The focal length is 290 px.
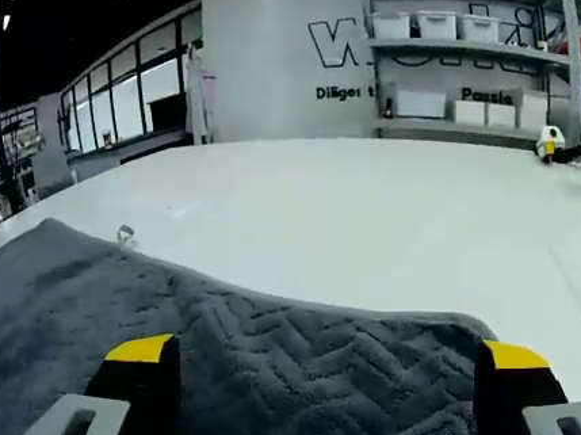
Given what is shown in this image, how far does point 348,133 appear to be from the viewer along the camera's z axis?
8.146ft

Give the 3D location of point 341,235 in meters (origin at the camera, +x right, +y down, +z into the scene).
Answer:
(0.050, 0.017, 0.278)

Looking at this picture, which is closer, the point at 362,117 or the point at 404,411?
the point at 404,411

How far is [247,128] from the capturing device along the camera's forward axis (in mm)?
2738

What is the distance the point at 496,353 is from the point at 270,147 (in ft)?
2.619

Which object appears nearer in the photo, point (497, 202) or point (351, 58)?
point (497, 202)

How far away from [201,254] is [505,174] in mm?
507

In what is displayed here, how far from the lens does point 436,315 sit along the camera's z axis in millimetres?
151

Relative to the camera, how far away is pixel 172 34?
3363 mm

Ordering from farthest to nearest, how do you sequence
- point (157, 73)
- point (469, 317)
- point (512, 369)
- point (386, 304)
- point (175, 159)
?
point (157, 73) > point (175, 159) > point (386, 304) > point (469, 317) > point (512, 369)

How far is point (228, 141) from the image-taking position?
2827mm

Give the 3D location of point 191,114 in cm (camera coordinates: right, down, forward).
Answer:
(-97.0, -97.7, 252.1)

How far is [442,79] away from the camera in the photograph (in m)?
1.939

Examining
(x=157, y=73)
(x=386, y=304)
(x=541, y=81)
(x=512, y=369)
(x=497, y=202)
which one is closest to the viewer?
(x=512, y=369)

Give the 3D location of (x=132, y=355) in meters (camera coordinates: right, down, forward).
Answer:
(-0.060, 0.050, 0.085)

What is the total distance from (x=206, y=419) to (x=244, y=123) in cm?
284.1

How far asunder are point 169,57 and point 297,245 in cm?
446.9

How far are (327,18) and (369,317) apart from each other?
8.859 feet

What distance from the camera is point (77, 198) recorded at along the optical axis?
595 millimetres

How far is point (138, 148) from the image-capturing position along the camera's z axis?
2.263 metres

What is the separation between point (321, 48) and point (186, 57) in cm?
227.9

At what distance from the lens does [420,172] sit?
44.8 centimetres
